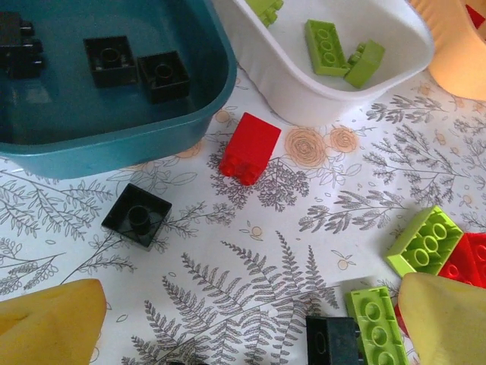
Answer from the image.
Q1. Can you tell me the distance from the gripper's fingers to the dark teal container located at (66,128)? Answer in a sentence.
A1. I'd put it at 19.5 centimeters.

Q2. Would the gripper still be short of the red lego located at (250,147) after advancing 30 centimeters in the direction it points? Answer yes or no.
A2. no

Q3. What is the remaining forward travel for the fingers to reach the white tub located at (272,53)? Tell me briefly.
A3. Estimated 16.7 centimeters.

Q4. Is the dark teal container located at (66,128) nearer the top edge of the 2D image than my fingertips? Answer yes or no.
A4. Yes.

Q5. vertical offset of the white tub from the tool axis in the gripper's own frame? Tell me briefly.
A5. Estimate: 6.3 centimeters up.

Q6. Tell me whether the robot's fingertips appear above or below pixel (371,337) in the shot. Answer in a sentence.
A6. In the shot, the robot's fingertips are above pixel (371,337).

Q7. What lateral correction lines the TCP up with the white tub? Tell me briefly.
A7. Around 1.7 centimeters right.

